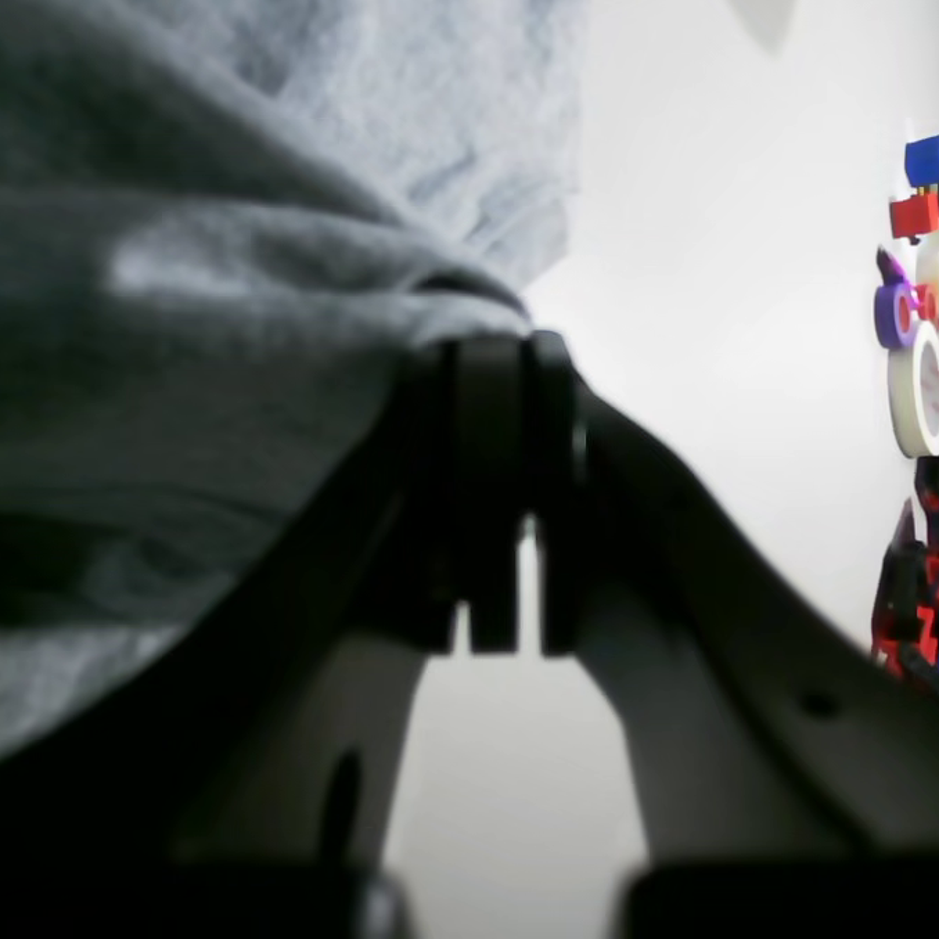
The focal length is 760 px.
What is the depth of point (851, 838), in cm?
4.8
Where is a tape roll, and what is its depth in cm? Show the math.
Pixel: (913, 366)
Edge pixels: (918, 324), (918, 456)
Span in pixels = 456 - 324 = 132 px
True span: about 11.5 cm
Depth = focal length * true span / span in pixels = 760 * 11.5 / 132 = 66.2 cm
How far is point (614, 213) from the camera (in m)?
0.318
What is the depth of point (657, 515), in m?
0.079
